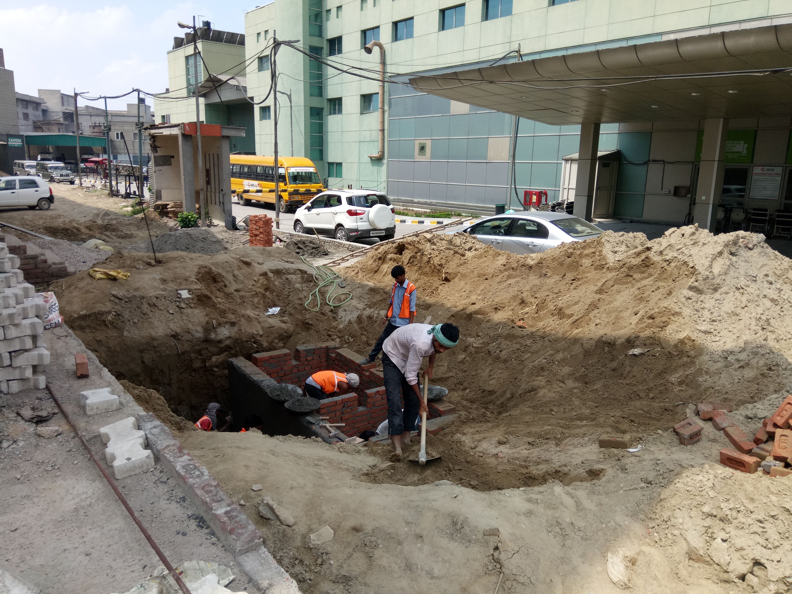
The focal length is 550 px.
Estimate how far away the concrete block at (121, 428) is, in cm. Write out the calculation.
Opposite edges: (101, 437), (136, 423)
Physical span ≈ 30.0 cm
Span in the image = √((136 - 101)² + (437 - 423)²) = 38 px
Depth = focal length · physical span / span in the image = 550 · 30.0 / 38 = 434.2 cm
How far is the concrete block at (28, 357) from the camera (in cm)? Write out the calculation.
Opposite edges: (10, 358), (50, 355)
Physical span ≈ 35.5 cm
Span in the image = √((50 - 10)² + (358 - 355)²) = 40 px
Depth = focal length · physical span / span in the image = 550 · 35.5 / 40 = 488.1 cm
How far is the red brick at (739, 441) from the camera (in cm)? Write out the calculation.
Opposite edges: (726, 427), (750, 452)
Physical span ≈ 29.2 cm
Span in the image = √((750 - 726)² + (452 - 427)²) = 35 px
Depth = focal length · physical span / span in the image = 550 · 29.2 / 35 = 458.9 cm
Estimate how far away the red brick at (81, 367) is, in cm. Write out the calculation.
Opposite edges: (80, 353), (83, 377)
Physical span ≈ 23.8 cm
Span in the image = √((83 - 80)² + (377 - 353)²) = 24 px
Depth = focal length · physical span / span in the image = 550 · 23.8 / 24 = 545.4 cm
